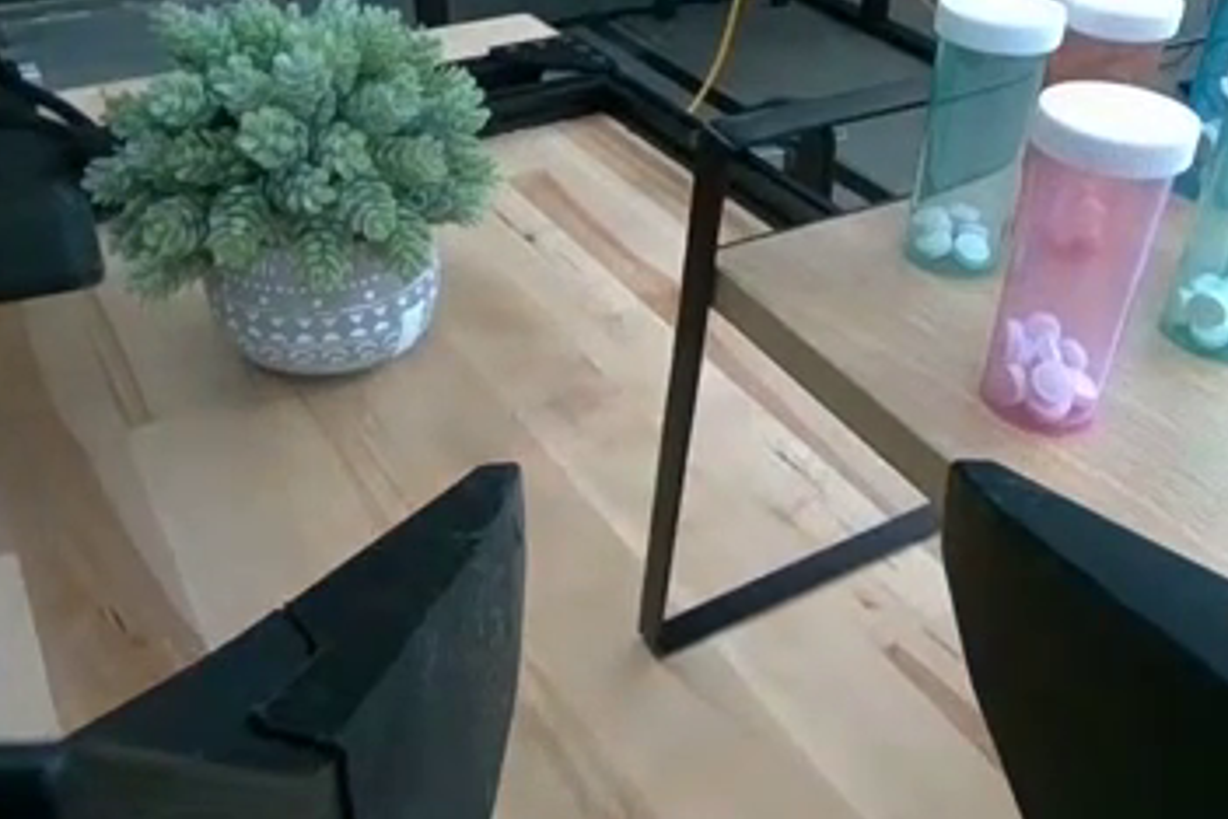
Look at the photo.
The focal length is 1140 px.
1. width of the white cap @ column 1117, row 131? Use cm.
About 2.5 cm across.
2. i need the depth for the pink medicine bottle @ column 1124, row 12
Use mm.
About 244 mm from the camera.
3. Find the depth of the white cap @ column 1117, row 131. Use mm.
Depth: 181 mm.
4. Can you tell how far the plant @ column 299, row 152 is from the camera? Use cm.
I'd say 38.9 cm.
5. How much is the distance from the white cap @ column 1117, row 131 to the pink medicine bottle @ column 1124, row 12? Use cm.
Looks like 7.8 cm.
